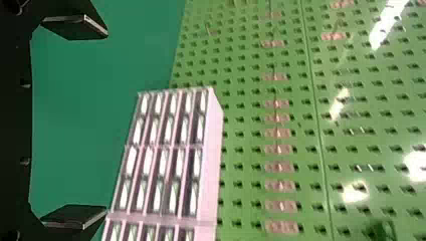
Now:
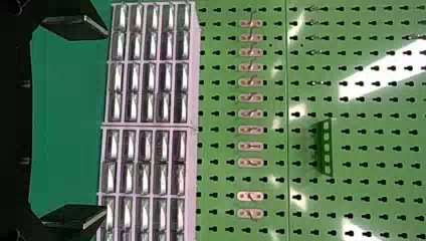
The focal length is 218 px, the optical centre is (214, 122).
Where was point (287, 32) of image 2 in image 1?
[318, 111]
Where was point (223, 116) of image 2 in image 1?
[247, 208]
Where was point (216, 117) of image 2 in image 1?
[238, 208]
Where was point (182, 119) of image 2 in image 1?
[191, 213]
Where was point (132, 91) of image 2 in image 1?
[142, 178]
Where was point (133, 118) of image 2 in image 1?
[138, 210]
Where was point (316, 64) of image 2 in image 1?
[359, 145]
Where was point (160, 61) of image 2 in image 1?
[174, 146]
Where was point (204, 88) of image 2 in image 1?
[224, 173]
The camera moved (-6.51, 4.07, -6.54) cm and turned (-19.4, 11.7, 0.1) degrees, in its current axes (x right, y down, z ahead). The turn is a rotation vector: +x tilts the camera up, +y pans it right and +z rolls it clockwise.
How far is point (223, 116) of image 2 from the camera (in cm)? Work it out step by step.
Same point in image 1: (247, 208)
Lens distortion: small
Without the rotation = (247, 208) rotated by (19.4, -11.7, -0.1) degrees = (201, 129)
Parallax in x = 201 − 223 = -22 px
Pixels from centre = 201 − 214 = -13 px
Depth = (focal length × move right − pixels from centre × move ahead) / parallax = (218 × (-6.51) − (-13) × (-6.54)) / (-22) = (-1419.18 − 85.02) / (-22) = -1504.2 / (-22) = 68.4 cm
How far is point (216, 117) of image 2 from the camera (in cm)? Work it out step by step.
Same point in image 1: (238, 208)
Lens distortion: small
Without the rotation = (238, 208) rotated by (19.4, -11.7, -0.1) degrees = (193, 130)
Parallax in x = 193 − 216 = -23 px
Pixels from centre = 193 − 214 = -21 px
Depth = (focal length × move right − pixels from centre × move ahead) / parallax = (218 × (-6.51) − (-21) × (-6.54)) / (-23) = (-1419.18 − 137.34) / (-23) = -1556.52 / (-23) = 67.7 cm
